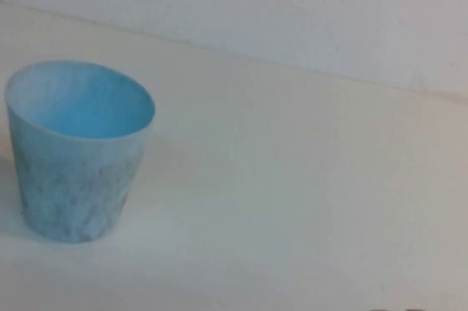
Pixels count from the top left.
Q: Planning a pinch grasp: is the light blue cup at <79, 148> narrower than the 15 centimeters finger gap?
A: yep
